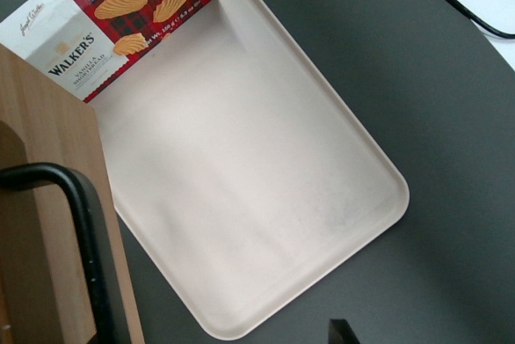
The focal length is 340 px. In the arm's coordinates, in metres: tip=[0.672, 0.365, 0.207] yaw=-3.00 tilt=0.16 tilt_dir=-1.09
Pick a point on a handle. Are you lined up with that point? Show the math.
Handle: pixel (93, 253)
Going straight down, the gripper lands at: (250, 261)
Error right in the image ≈ -0.040 m
Error up in the image ≈ 0.038 m
Image right, in the arm's axes = (cos(yaw), sin(yaw)) = (cos(-3.00), sin(-3.00)) = (-0.990, -0.141)
Image up, in the arm's axes = (-sin(yaw), cos(yaw)) = (0.141, -0.990)
Move = error right × image right + error up × image up = -0.040 × (-0.990, -0.141) + 0.038 × (0.141, -0.990) = (0.045, -0.032) m
Goal = tip + move = (0.672, 0.365) + (0.045, -0.032) = (0.717, 0.333) m
Distance to move = √(0.045² + (-0.032)²) = 0.055 m
Lined up (within 0.02 m)? 0.055 ≥ 0.02, so no
